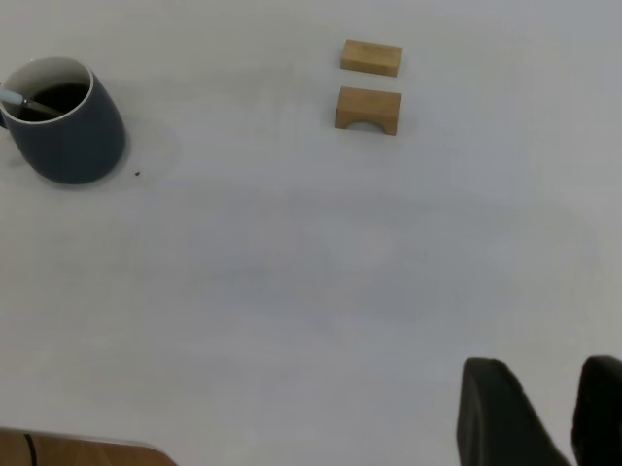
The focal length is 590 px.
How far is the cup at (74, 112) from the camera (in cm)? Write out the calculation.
Real size: about 9.3 cm
Edge pixels: (21, 152), (105, 90)
Apparent size = sqrt((105 - 21)^2 + (152 - 90)^2) = 104 px
Depth = focal length * real size / apparent size = 590 * 9.3 / 104 = 52.8 cm
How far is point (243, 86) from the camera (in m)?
0.612
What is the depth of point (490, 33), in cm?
65.1
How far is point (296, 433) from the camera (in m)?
0.448
